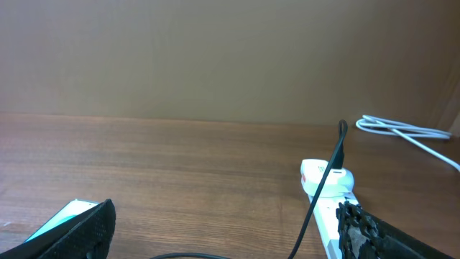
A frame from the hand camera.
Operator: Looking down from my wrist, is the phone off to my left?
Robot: yes
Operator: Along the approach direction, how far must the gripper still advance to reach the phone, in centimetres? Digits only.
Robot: 19.0
